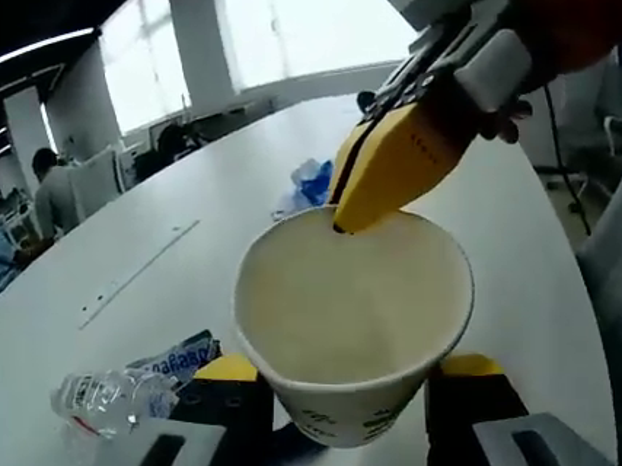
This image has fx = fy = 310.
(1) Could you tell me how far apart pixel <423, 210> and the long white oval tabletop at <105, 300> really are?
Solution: Around 48.0 cm, point to point.
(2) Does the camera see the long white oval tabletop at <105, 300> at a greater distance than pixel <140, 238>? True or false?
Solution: False.
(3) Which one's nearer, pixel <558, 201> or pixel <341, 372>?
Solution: Pixel <341, 372> is nearer the lens.
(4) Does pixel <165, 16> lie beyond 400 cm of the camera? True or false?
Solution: False.
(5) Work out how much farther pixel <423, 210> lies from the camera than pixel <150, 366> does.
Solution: Pixel <423, 210> is 16.0 cm farther back.
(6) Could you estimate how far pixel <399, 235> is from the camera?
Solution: Pixel <399, 235> sits about 10.9 cm away.
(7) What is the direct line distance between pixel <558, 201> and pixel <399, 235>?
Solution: roughly 213.8 cm
